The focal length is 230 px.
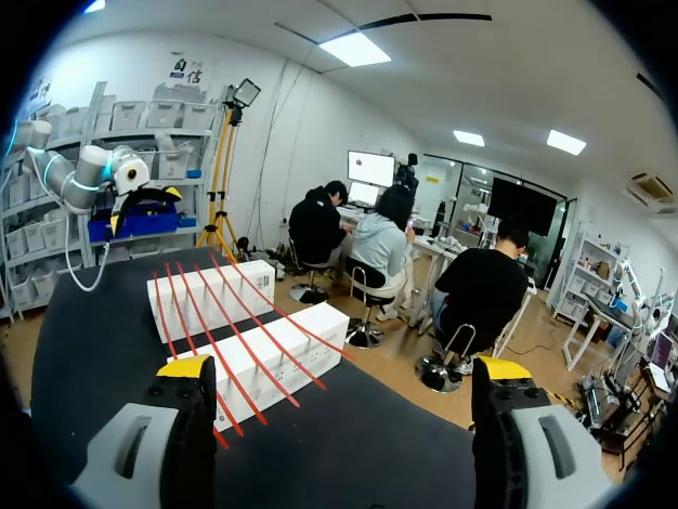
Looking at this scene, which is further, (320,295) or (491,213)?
(320,295)

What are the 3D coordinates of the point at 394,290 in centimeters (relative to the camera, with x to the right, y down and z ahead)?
(36.7, 23.8, 146.2)

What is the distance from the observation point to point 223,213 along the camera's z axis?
198.4 cm

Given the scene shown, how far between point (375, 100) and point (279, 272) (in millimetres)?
3264

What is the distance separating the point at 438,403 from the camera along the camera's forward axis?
1.12m

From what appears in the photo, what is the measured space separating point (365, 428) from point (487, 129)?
4.37 metres

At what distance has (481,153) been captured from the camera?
4.32 metres

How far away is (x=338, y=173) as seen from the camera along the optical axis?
353.4cm

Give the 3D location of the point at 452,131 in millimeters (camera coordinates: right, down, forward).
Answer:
(2287, -2540, 3768)

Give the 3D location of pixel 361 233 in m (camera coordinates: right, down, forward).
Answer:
(0.132, -0.126, 1.356)

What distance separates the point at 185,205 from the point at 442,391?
276.4 centimetres

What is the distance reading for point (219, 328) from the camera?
41.5cm

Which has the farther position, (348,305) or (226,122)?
(348,305)

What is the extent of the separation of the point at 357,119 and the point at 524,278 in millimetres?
3586

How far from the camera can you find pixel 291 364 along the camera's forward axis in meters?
0.28

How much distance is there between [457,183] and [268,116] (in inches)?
186.26

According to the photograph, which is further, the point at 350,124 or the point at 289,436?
the point at 350,124

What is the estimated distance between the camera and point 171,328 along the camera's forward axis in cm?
33.0

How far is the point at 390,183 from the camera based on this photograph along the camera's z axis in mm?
2337

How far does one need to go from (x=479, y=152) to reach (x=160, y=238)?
6173mm

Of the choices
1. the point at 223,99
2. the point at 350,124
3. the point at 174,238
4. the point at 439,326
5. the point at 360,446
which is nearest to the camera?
the point at 360,446

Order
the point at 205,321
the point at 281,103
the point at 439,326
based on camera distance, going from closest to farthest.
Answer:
the point at 205,321, the point at 439,326, the point at 281,103

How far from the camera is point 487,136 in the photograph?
322.8cm
